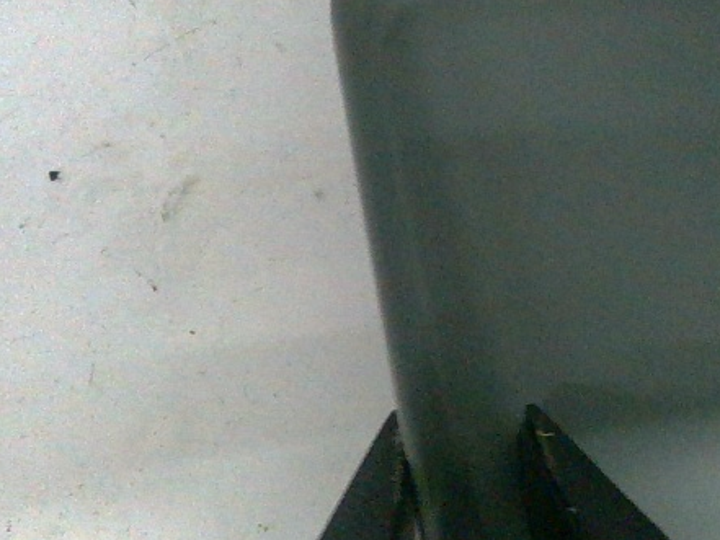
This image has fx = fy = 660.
1. For this image, determine the depth of the spot at (102, 59).
In camera coordinates, the spot at (102, 59) has a depth of 16.6 cm.
2. For this image, determine the depth of the spot at (260, 331).
In camera coordinates, the spot at (260, 331) has a depth of 12.6 cm.
3. For this image, determine the depth of the spot at (22, 524).
In camera coordinates, the spot at (22, 524) has a depth of 10.9 cm.
4. For this image, determine the depth of the spot at (598, 31).
In camera coordinates, the spot at (598, 31) has a depth of 14.8 cm.
5. For this image, determine the depth of the spot at (342, 48).
In camera coordinates, the spot at (342, 48) has a depth of 14.0 cm.
6. For this image, determine the depth of the spot at (10, 131).
In camera coordinates, the spot at (10, 131) has a depth of 15.4 cm.
